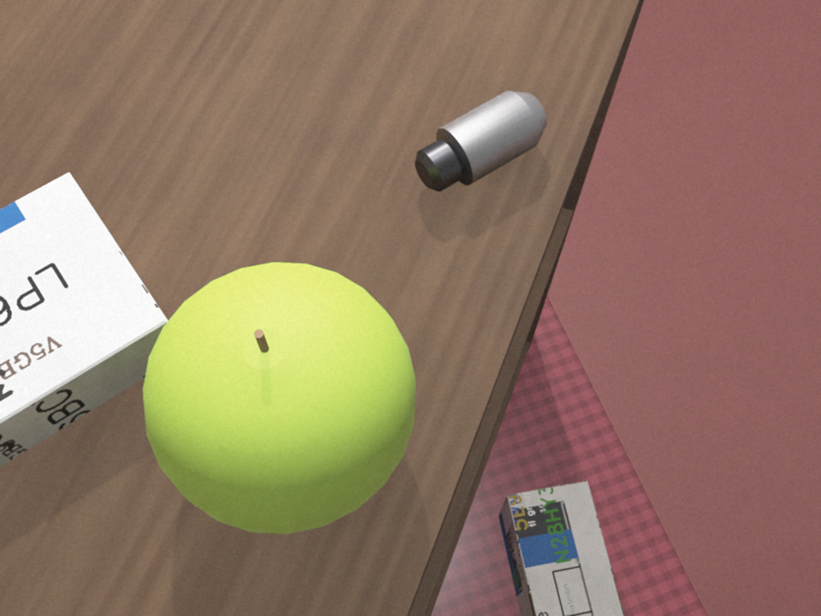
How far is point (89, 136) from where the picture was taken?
0.35 m

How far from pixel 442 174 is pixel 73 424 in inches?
6.18

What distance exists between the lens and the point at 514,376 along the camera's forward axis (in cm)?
81.0

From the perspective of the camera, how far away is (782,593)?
1380 mm

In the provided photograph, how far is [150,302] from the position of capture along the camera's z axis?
11.48 inches

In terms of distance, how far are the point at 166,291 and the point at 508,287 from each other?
126 millimetres

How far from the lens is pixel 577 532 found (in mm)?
690

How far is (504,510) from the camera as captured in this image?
73.2 cm

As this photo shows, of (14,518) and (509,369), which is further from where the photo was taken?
(509,369)

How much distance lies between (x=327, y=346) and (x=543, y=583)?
19.51 inches

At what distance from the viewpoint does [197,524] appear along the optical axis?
288 mm

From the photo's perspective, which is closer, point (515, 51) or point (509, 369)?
point (515, 51)

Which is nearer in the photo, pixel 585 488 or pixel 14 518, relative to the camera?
pixel 14 518

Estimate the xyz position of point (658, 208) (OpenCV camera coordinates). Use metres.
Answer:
(0.470, -0.189, 1.677)

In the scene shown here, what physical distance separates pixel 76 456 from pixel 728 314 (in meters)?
1.46

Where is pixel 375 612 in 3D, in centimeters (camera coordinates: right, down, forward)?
(-1.1, 9.5, 27.7)

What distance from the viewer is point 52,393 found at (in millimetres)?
280

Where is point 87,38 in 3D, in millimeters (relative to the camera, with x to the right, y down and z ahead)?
(-137, -114, 375)

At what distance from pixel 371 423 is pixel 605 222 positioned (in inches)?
58.48

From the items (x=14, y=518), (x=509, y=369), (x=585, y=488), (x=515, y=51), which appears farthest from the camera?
(x=585, y=488)

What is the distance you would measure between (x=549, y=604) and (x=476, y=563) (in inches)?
3.98

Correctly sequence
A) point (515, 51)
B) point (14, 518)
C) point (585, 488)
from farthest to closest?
point (585, 488) → point (515, 51) → point (14, 518)

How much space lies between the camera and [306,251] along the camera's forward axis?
13.05 inches
